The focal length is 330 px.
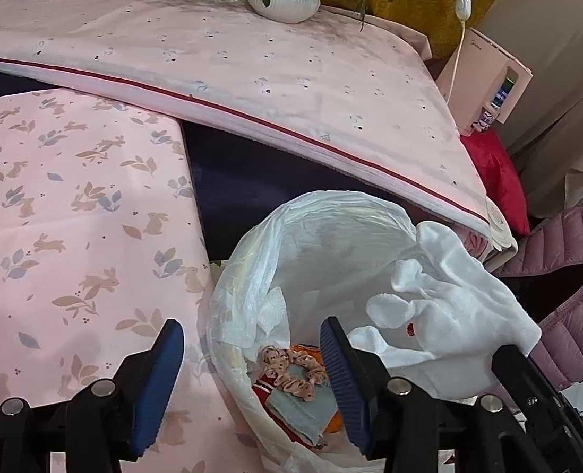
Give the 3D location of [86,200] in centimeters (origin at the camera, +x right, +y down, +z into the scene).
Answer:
(-17.1, -3.1, 23.6)

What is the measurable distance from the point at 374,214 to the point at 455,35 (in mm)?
714

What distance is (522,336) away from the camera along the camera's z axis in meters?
0.137

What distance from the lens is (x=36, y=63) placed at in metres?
0.284

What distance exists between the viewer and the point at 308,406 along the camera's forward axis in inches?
12.54

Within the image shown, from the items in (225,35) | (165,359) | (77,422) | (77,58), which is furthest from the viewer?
(225,35)

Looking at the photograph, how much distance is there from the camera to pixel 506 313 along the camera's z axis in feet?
0.484

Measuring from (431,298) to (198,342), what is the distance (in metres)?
0.148

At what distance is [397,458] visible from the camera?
0.178ft

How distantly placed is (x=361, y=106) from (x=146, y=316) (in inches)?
15.07

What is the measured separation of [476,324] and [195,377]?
17.0cm

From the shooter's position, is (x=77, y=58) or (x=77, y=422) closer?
(x=77, y=422)

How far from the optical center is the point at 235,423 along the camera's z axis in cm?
17.9

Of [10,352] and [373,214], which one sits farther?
[373,214]

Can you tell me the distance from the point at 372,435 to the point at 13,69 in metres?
0.528

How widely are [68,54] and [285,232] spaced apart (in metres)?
0.353

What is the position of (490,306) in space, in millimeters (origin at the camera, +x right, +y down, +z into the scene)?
(111, 37, 153)

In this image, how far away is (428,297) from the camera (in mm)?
168

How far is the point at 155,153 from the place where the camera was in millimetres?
293

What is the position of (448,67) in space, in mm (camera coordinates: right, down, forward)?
(381, -391, 629)

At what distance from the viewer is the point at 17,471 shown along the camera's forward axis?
3.6 centimetres

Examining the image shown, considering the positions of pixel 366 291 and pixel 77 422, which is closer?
pixel 77 422

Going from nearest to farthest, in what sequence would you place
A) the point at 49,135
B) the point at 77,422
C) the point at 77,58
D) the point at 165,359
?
the point at 77,422
the point at 165,359
the point at 49,135
the point at 77,58
